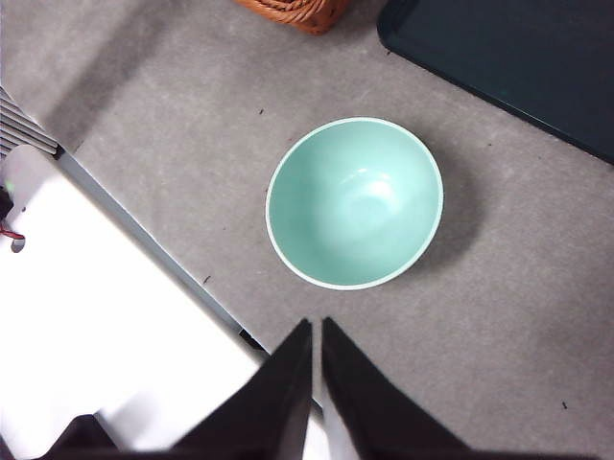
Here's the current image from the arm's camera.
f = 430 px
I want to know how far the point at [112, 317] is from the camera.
Somewhere near 0.386 m.
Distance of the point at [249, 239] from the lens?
Around 0.365 m.
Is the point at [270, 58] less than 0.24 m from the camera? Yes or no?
no
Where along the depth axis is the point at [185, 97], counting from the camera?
Close to 0.427 m.
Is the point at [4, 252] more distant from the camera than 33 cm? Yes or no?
yes
